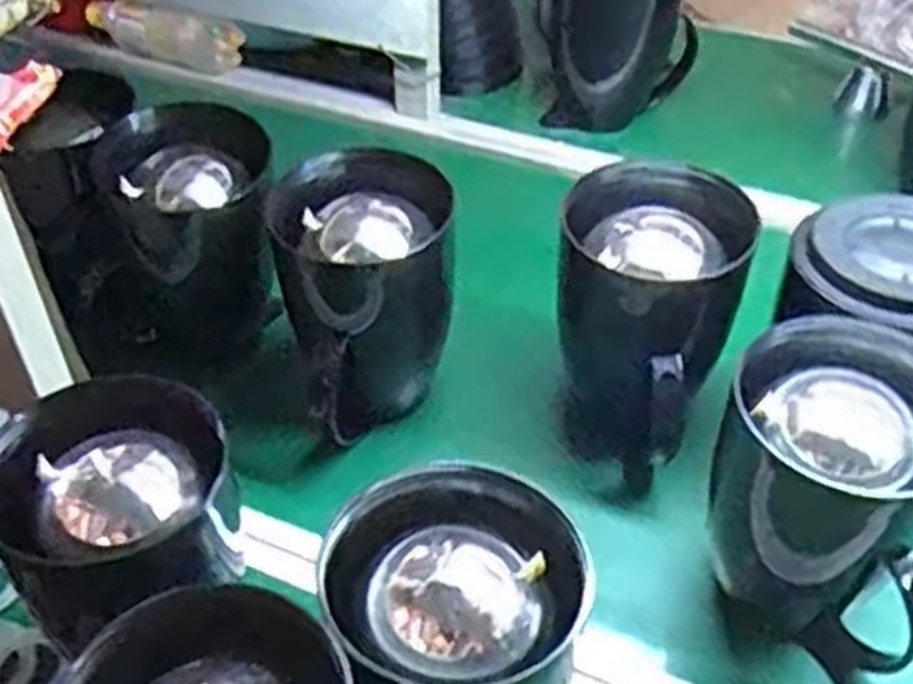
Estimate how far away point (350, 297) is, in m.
0.694
